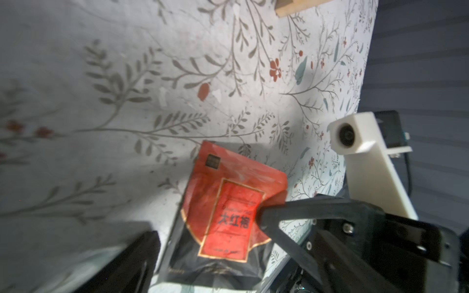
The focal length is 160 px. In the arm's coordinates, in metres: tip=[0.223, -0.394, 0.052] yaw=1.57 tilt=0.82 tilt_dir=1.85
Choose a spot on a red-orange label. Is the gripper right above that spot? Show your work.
Red-orange label: at (225, 243)
Going straight down, the gripper lands at: (204, 215)
Error right in the image ~ 0.013 m
Error up in the image ~ -0.026 m
Image right, in the arm's axes = (cos(yaw), sin(yaw)) = (cos(1.57), sin(1.57)) = (0.001, 1.000)
Image up, in the arm's axes = (-sin(yaw), cos(yaw)) = (-1.000, 0.001)
Move = error right * image right + error up * image up = 0.013 * (0.001, 1.000) + (-0.026) * (-1.000, 0.001) = (0.026, 0.013) m
Goal = tip + move = (0.223, -0.394) + (0.026, 0.013) = (0.249, -0.381) m
Distance to move = sqrt(0.026**2 + 0.013**2) = 0.029 m
Lined up (within 0.02 m)? 0.029 >= 0.02, so no
